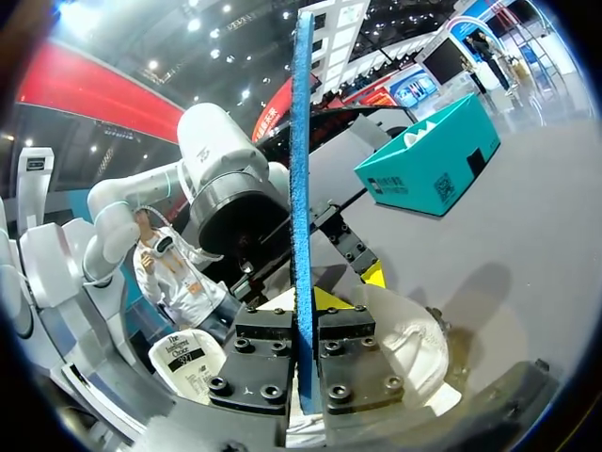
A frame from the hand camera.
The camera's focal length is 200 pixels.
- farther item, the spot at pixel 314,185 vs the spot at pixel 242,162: spot at pixel 314,185
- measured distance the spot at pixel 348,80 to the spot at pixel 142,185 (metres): 7.556
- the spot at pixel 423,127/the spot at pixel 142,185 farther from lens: spot at pixel 423,127
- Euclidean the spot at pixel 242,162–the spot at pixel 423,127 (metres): 0.616
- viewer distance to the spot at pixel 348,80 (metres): 5.833
